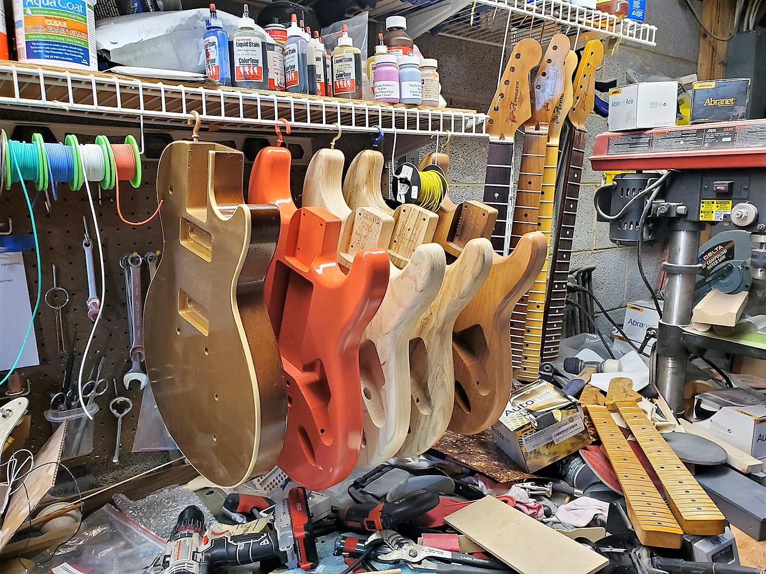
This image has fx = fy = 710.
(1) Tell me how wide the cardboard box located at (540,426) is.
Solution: 154 mm
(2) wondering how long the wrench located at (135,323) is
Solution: 200 mm
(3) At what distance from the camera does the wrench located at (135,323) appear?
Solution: 1031 mm
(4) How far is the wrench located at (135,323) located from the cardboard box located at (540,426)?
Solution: 667 mm
